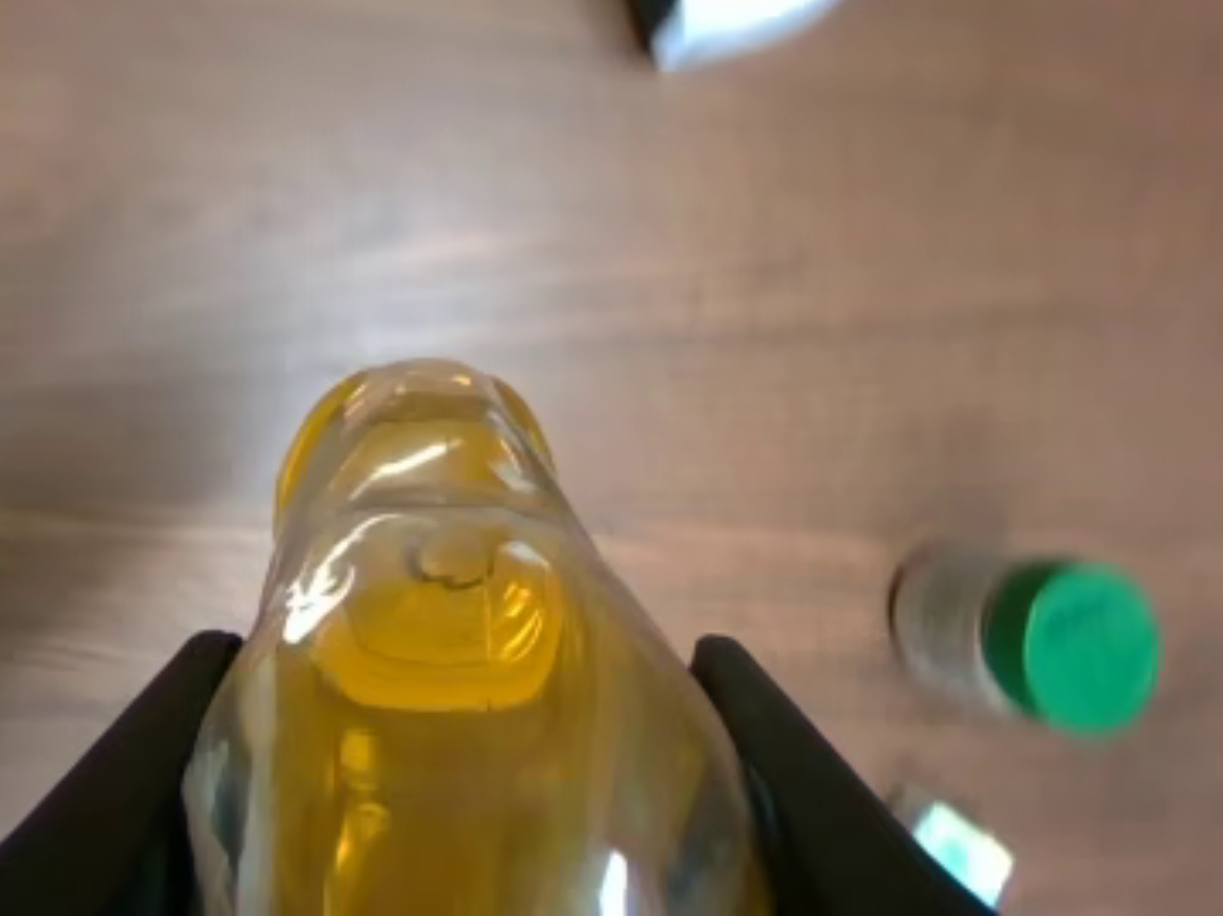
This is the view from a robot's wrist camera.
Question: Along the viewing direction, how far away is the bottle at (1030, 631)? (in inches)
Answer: 17.0

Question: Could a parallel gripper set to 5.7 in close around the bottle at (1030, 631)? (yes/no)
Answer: yes

